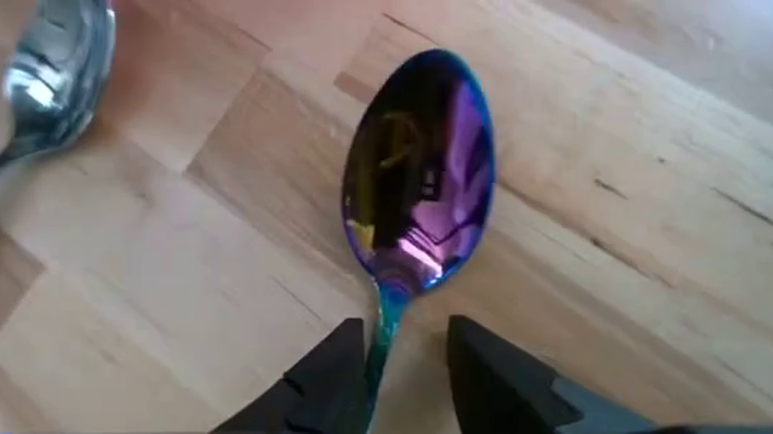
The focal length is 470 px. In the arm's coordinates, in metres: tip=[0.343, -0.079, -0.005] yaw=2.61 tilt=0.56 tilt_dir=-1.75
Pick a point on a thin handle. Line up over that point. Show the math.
Thin handle: at (382, 336)
Spot straight below the gripper: (412, 336)
Error right in the picture ≈ -0.007 m
Error up in the picture ≈ 0.000 m
Picture right, in the arm's axes = (cos(yaw), sin(yaw)) = (cos(2.61), sin(2.61)) = (-0.862, 0.507)
Picture up, in the arm's axes = (-sin(yaw), cos(yaw)) = (-0.507, -0.862)
Move = error right · picture right + error up · picture up = -0.007 · (-0.862, 0.507) + 0.000 · (-0.507, -0.862) = (0.006, -0.004) m
Goal = tip + move = (0.343, -0.079) + (0.006, -0.004) = (0.349, -0.083) m
Distance to move = √(0.006² + (-0.004)²) = 0.007 m
Lined up before moving (within 0.02 m)? 0.007 < 0.02, so yes
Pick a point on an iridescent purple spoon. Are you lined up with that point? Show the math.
Iridescent purple spoon: at (419, 170)
Spot straight below the gripper: (412, 336)
Error right in the picture ≈ 0.004 m
Error up in the picture ≈ 0.036 m
Picture right, in the arm's axes = (cos(yaw), sin(yaw)) = (cos(2.61), sin(2.61)) = (-0.862, 0.507)
Picture up, in the arm's axes = (-sin(yaw), cos(yaw)) = (-0.507, -0.862)
Move = error right · picture right + error up · picture up = 0.004 · (-0.862, 0.507) + 0.036 · (-0.507, -0.862) = (-0.022, -0.029) m
Goal = tip + move = (0.343, -0.079) + (-0.022, -0.029) = (0.321, -0.108) m
Distance to move = √((-0.022)² + (-0.029)²) = 0.036 m
Lined up (within 0.02 m)? 0.036 ≥ 0.02, so no
